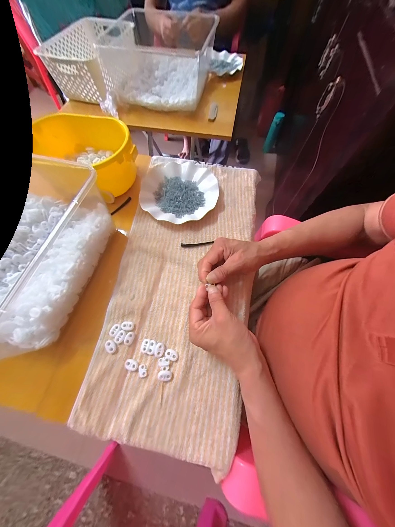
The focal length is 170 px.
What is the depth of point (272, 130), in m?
1.08
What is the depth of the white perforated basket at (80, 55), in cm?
57.8
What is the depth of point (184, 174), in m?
0.40
